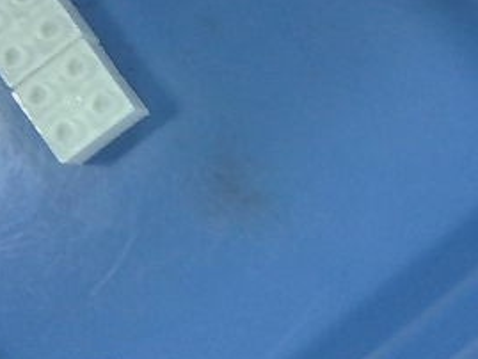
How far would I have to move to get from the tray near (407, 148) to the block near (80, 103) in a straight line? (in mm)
116

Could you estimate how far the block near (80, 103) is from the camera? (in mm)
286

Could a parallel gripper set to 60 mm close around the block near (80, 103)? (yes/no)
Yes.

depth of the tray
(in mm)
294

